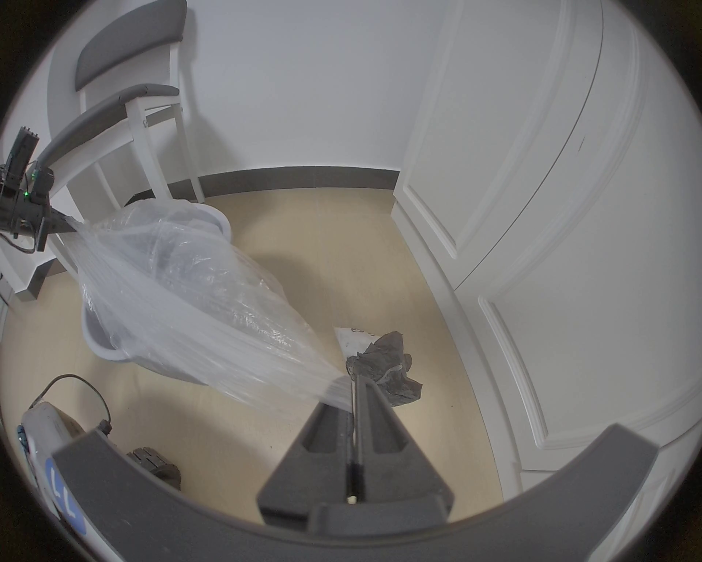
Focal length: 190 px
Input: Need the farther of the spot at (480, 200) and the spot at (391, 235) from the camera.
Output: The spot at (391, 235)
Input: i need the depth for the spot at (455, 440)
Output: 28 cm
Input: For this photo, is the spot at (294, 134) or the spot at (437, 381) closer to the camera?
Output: The spot at (437, 381)
